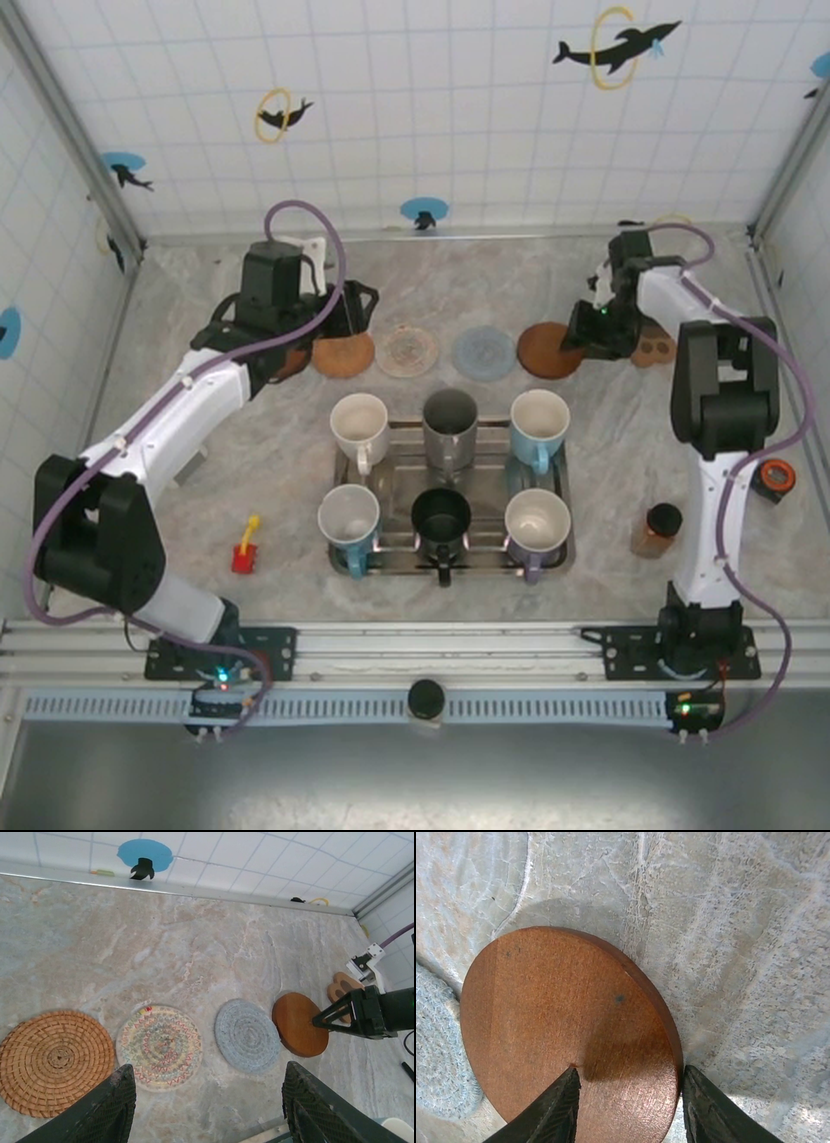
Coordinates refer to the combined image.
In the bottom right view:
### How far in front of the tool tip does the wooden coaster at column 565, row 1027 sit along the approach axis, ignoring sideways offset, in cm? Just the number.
1.0

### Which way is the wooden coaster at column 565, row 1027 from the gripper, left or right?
left

